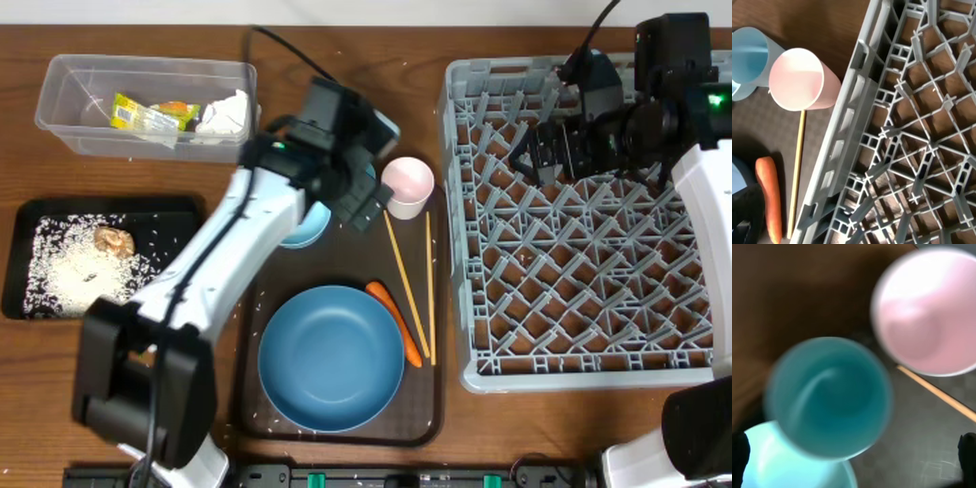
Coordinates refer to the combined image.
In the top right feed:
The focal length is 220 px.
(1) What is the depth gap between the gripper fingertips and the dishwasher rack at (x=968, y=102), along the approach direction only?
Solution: Approximately 20.6 centimetres.
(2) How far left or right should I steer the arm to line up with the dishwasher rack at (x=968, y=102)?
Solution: Estimate: 12.0 centimetres to the right.
